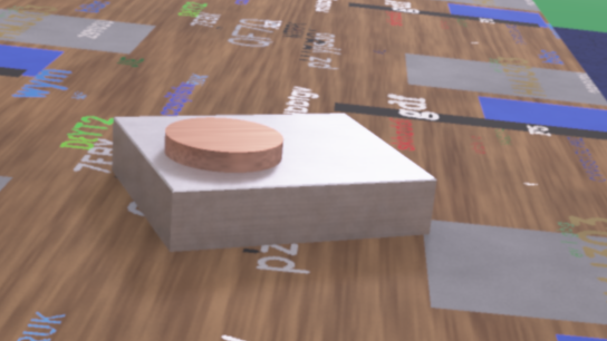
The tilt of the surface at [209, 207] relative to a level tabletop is 90 degrees.
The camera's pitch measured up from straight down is 72 degrees.
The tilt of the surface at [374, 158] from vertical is 90 degrees.
